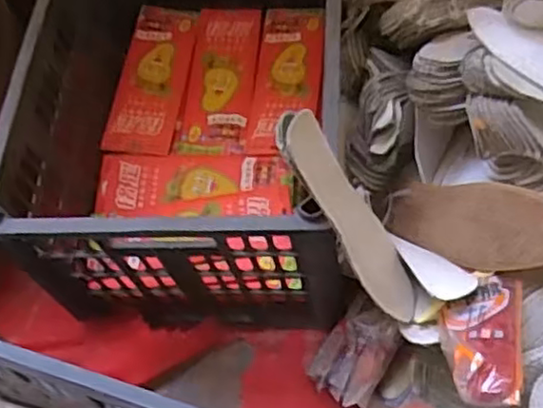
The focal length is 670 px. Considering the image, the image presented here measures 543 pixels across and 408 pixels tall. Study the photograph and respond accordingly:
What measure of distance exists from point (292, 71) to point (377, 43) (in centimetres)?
17.2

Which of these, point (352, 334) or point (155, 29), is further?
point (155, 29)

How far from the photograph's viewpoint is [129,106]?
90.1 cm

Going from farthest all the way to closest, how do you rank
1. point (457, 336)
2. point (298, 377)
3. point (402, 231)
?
point (298, 377)
point (402, 231)
point (457, 336)

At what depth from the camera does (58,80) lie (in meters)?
0.780

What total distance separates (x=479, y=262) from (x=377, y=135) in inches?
6.50

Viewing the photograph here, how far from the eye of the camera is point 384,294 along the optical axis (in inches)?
24.14

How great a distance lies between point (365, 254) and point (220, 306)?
0.856ft

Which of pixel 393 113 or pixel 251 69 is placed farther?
pixel 251 69

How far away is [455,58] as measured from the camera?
0.659 meters

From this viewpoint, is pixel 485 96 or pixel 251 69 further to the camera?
pixel 251 69

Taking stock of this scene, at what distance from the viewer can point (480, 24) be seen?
64.6 cm

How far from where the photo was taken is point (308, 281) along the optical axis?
70.8 centimetres

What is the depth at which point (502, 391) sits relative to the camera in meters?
0.519

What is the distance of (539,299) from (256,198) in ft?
1.156

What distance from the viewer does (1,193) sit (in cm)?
66.1

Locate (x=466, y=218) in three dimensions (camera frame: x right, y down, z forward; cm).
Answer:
(18.6, 1.4, 63.7)

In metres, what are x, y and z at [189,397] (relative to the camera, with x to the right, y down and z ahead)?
(-0.098, 0.233, 0.816)

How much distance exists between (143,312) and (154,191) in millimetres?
151

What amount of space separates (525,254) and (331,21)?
304mm

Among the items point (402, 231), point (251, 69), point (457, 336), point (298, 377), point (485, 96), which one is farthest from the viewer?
point (251, 69)

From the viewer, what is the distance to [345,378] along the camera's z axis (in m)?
0.710

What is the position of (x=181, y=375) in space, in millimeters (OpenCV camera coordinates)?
(-109, 207, 817)
